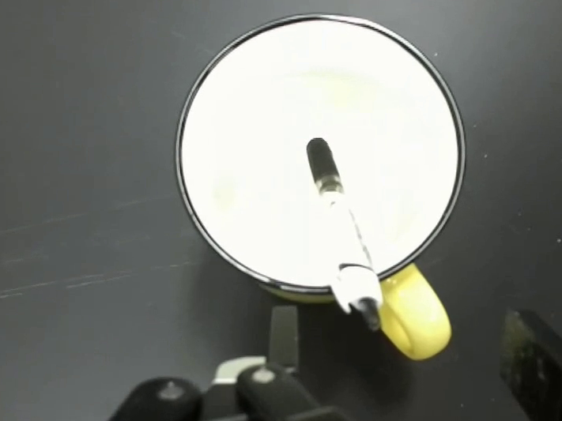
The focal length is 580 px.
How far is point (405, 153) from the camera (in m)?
0.19
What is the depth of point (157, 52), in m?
0.29
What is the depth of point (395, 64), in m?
0.19
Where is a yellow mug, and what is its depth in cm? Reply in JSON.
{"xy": [318, 76], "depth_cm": 19.6}
